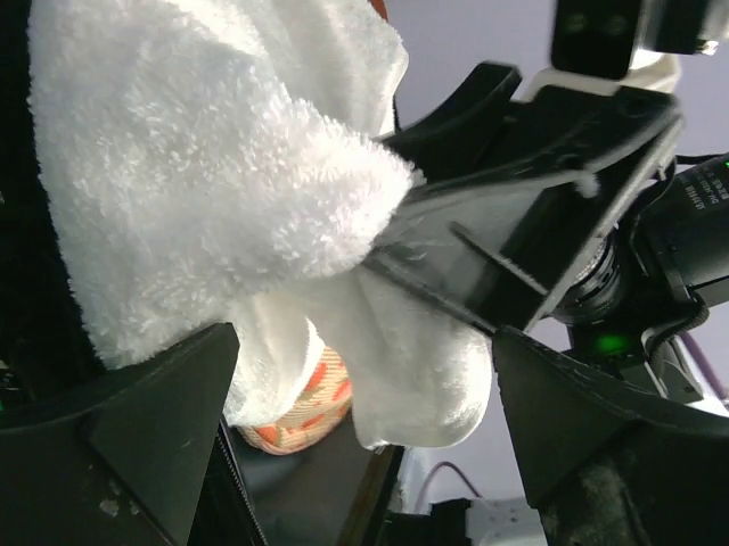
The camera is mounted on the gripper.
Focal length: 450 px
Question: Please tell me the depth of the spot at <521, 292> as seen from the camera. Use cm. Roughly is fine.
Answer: Approximately 16 centimeters.

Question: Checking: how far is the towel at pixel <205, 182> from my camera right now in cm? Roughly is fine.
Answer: Approximately 11 centimeters.

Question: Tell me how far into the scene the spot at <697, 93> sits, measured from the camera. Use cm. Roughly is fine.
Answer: Approximately 62 centimeters.

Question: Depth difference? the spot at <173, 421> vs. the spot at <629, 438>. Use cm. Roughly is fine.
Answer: Approximately 3 centimeters.

